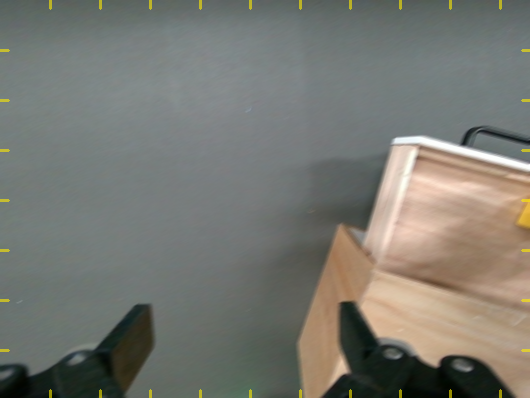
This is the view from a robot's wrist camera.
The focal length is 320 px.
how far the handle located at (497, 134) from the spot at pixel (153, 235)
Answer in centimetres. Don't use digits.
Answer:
Fifty-five centimetres
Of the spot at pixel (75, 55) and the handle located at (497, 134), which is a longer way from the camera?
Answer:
The spot at pixel (75, 55)
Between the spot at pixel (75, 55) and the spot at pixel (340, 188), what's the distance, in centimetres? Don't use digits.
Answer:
Fifty centimetres
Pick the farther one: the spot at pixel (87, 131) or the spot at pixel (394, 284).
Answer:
The spot at pixel (87, 131)
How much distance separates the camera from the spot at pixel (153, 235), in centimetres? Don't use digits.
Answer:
Fifty-nine centimetres
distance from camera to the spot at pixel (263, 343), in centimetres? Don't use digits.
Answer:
Sixty-four centimetres
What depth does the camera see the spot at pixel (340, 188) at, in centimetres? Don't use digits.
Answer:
Fifty-six centimetres
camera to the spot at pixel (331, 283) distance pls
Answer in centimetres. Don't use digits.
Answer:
Fifty-two centimetres
